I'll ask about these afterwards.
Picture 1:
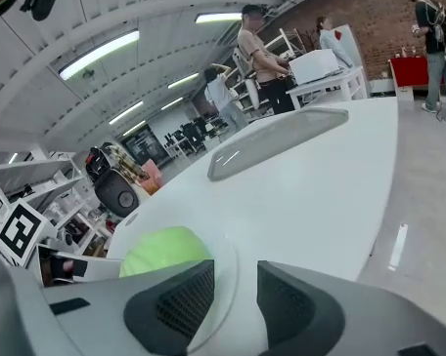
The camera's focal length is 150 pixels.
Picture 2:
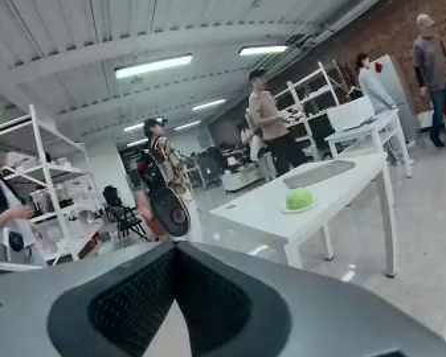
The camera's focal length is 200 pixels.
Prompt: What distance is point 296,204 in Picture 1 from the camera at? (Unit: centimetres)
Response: Seen from the camera, point 296,204 in Picture 1 lies at a depth of 15.6 cm.

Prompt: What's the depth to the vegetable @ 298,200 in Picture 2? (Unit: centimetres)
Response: The vegetable @ 298,200 in Picture 2 sits 75.4 cm from the camera.

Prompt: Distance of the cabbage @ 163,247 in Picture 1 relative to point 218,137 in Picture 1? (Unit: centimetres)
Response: Measured point to point, point 218,137 in Picture 1 and the cabbage @ 163,247 in Picture 1 are 389.1 cm apart.

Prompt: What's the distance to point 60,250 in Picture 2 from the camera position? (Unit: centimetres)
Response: From where the picture was taken, point 60,250 in Picture 2 is about 144.2 cm away.

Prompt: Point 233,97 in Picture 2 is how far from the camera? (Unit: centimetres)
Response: From the lens, point 233,97 in Picture 2 is about 577.7 cm away.

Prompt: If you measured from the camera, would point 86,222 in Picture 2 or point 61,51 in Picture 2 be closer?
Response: Comparing point 86,222 in Picture 2 with point 61,51 in Picture 2, the nearer to the camera is point 61,51 in Picture 2.

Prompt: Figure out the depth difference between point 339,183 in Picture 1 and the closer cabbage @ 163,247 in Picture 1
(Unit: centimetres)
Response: Point 339,183 in Picture 1 is farther from the camera than the cabbage @ 163,247 in Picture 1 by 3.3 cm.

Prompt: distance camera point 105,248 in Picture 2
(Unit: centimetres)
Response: The distance between the lens and point 105,248 in Picture 2 is 286.0 cm.

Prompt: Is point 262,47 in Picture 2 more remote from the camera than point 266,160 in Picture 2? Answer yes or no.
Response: no

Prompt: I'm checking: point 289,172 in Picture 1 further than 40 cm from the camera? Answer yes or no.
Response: no

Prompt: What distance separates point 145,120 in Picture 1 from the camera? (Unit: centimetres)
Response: The distance from the camera to point 145,120 in Picture 1 comes out to 513.4 cm.

